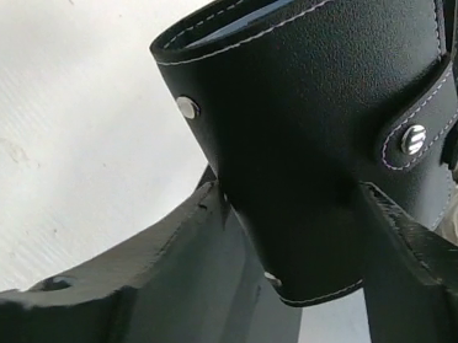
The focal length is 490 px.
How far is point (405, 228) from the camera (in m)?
0.102
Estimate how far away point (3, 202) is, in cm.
24.4
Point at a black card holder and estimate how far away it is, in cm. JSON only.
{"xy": [309, 79], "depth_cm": 12.4}
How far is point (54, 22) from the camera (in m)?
0.321
